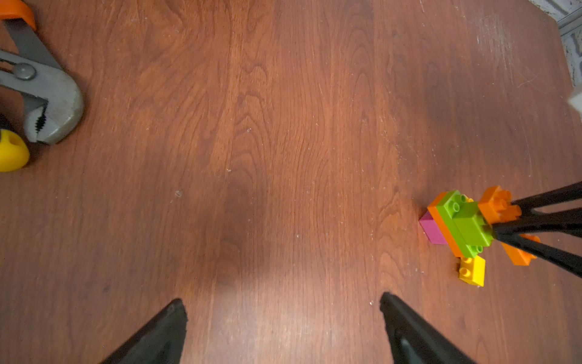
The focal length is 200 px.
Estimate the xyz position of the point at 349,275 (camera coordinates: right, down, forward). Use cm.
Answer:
(6.5, 8.5, 21.0)

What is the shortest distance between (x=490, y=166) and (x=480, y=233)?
0.182 metres

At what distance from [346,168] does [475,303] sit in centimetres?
23.5

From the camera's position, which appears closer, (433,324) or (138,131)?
(138,131)

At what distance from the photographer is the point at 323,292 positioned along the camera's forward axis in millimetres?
199

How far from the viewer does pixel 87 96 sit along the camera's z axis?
0.165 meters

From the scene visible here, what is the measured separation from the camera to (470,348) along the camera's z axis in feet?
0.793

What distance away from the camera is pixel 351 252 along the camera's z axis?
0.708 feet

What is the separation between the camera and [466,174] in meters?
0.298

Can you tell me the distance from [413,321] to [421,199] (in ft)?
0.742

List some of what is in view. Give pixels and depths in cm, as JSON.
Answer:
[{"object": "green building block", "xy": [456, 228], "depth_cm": 22.6}, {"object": "pink brick", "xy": [433, 231], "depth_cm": 24.6}]

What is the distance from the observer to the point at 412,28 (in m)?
0.326

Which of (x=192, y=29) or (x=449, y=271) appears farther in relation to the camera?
(x=449, y=271)

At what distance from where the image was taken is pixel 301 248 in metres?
0.200

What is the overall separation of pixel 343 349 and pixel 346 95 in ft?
0.854

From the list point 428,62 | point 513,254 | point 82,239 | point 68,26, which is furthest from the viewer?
point 428,62

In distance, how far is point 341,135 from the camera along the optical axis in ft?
0.786

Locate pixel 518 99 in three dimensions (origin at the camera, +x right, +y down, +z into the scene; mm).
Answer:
(447, -159, 393)
